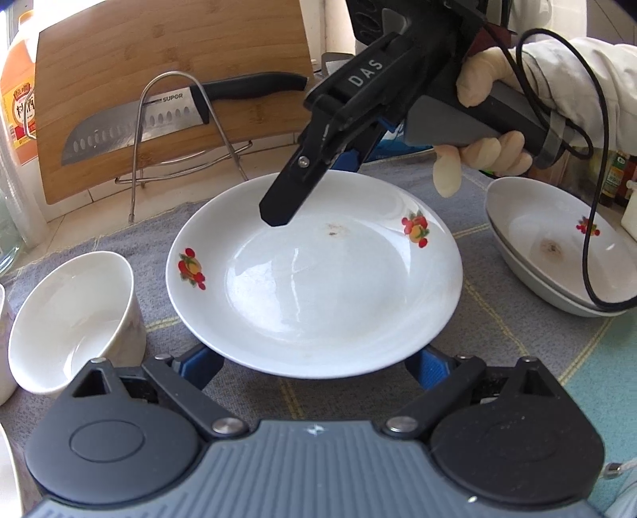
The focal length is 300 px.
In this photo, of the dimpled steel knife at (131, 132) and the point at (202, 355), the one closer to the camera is the point at (202, 355).
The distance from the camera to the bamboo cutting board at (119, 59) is 0.221 meters.
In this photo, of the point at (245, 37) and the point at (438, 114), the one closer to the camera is the point at (438, 114).
